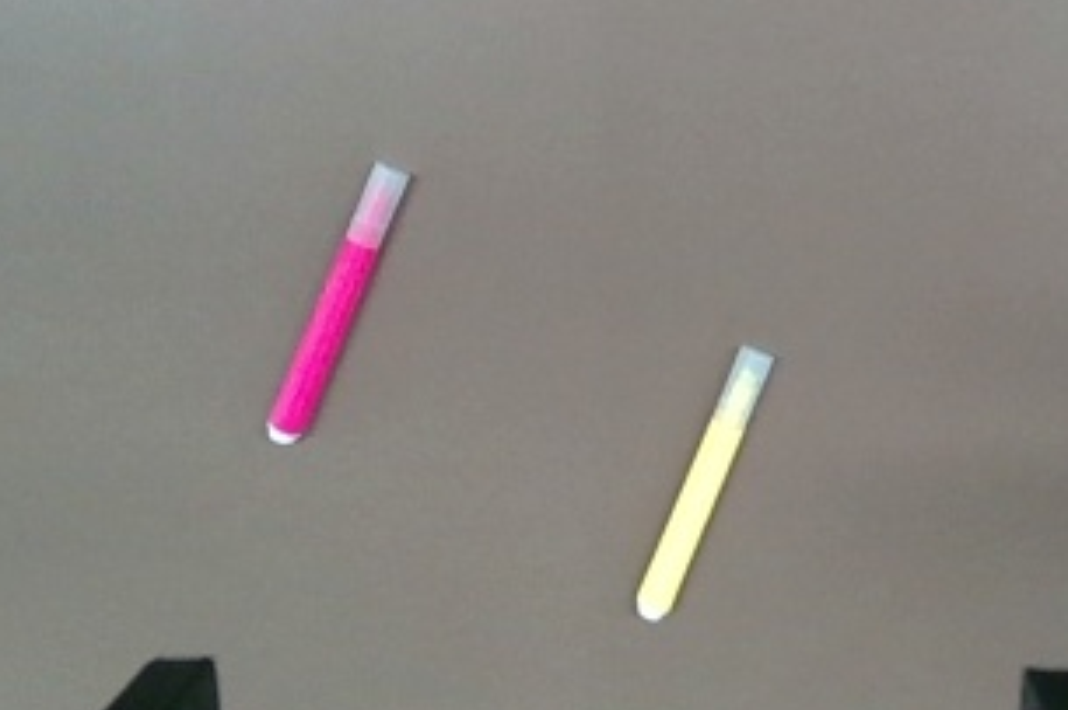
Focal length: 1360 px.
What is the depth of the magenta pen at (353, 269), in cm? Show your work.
True size ~ 13.2 cm
Edges: (281, 441), (395, 170)
Size in the image = sqrt((395 - 281)**2 + (441 - 170)**2) = 294 px
Distance = focal length * true size / size in the image = 1360 * 13.2 / 294 = 61.1 cm
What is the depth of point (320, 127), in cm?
58.9
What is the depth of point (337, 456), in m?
0.609
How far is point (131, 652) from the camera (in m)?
0.619
